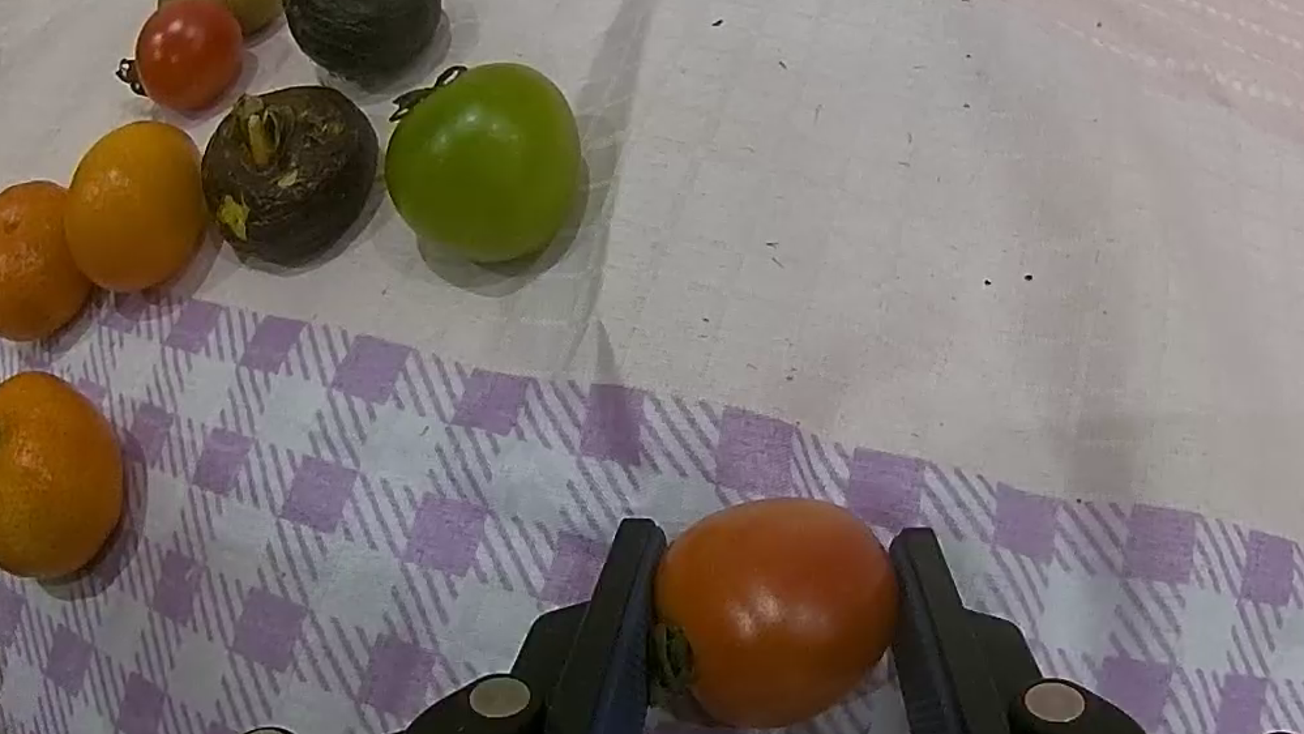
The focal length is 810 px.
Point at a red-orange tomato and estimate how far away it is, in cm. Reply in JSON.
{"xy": [779, 596], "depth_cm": 9.8}
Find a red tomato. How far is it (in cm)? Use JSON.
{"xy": [184, 65], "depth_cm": 15.6}
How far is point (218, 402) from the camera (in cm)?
13.3
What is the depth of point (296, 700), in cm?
10.9
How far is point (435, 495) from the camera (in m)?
0.128
